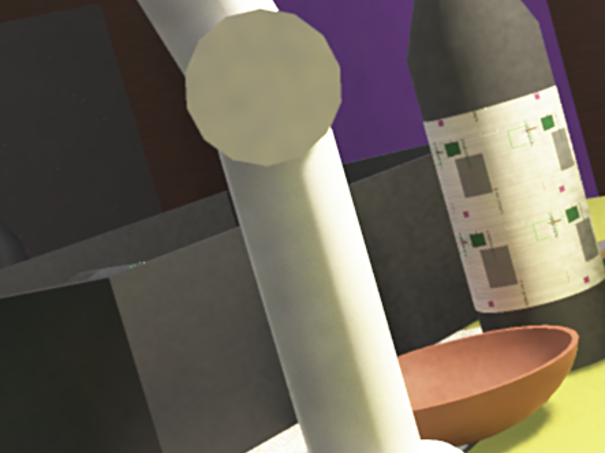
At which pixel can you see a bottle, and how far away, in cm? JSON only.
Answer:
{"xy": [497, 126], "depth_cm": 73.0}

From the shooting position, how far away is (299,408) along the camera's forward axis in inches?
20.75

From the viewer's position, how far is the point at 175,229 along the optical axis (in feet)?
3.80

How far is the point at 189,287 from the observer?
2.499 feet

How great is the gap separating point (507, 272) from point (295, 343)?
253 mm

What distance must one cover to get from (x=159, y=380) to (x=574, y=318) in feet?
0.74

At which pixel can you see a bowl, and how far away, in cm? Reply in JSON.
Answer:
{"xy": [482, 371], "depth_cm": 74.0}

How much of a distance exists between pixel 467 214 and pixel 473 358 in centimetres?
7.8

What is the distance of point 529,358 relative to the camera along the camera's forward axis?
72.4cm

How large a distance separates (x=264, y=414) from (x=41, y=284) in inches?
12.65

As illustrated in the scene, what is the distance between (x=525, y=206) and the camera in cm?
73.4

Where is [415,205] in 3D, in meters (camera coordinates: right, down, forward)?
(0.076, -0.014, 0.921)

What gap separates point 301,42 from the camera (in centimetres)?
49.5

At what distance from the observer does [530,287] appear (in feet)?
2.43

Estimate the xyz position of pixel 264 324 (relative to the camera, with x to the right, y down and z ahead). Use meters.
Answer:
(-0.022, 0.056, 0.800)

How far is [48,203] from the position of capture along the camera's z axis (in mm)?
2791
